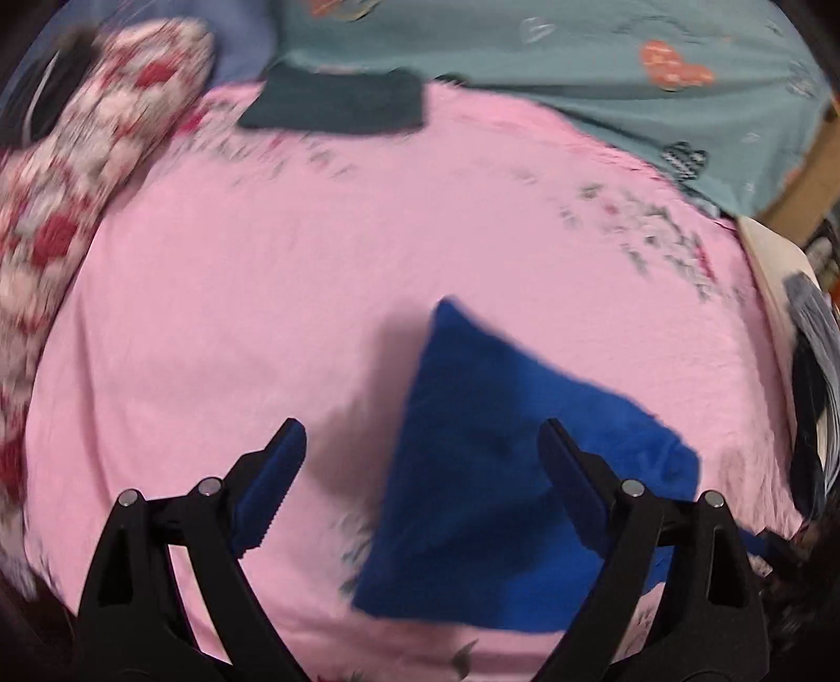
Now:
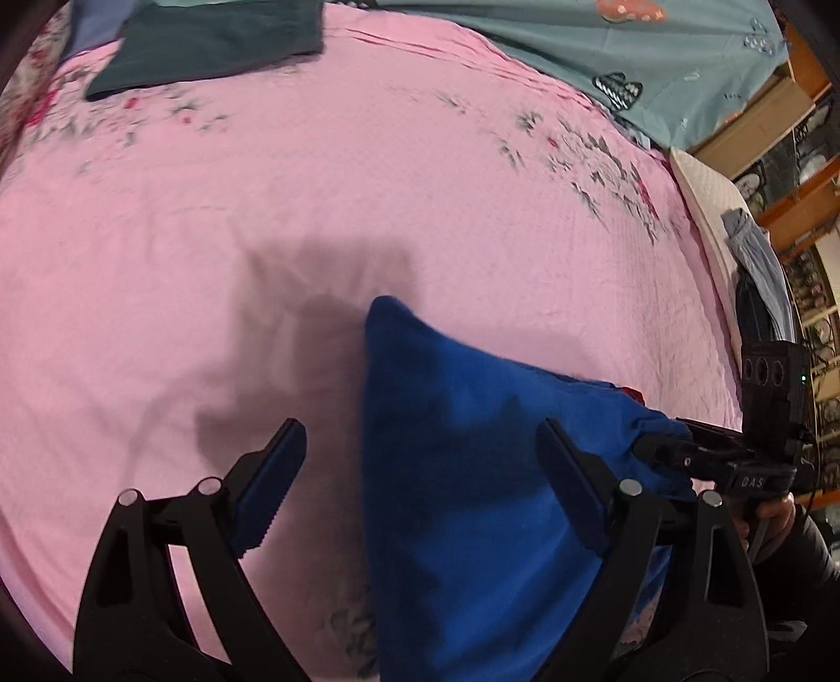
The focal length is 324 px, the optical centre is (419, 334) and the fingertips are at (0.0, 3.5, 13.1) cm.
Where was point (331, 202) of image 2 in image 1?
[422, 242]
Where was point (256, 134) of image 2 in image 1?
[373, 186]
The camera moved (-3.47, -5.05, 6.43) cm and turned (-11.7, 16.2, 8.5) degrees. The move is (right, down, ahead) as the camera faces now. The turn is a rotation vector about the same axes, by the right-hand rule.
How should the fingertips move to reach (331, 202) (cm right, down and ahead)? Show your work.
In image 1: (422, 242)
Lens distortion: too large to triangulate
Depth by eye ≈ 18.5 cm
Right of the camera ≈ -5.5 cm
Down from the camera ≈ -8.3 cm
From the fingertips = (right, down, depth) - fingertips = (-5.5, -8.3, 18.5) - (0.0, 3.5, 13.1) = (-5.5, -11.8, 5.4) cm
Between the fingers? no
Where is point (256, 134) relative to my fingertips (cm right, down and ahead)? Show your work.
In image 1: (373, 186)
Lens distortion: too large to triangulate
Depth by eye ≈ 17.9 cm
Right of the camera ≈ -11.8 cm
Down from the camera ≈ -14.5 cm
From the fingertips = (right, down, depth) - fingertips = (-11.8, -14.5, 17.9) - (0.0, 3.5, 13.1) = (-11.8, -18.0, 4.8) cm
Between the fingers? no
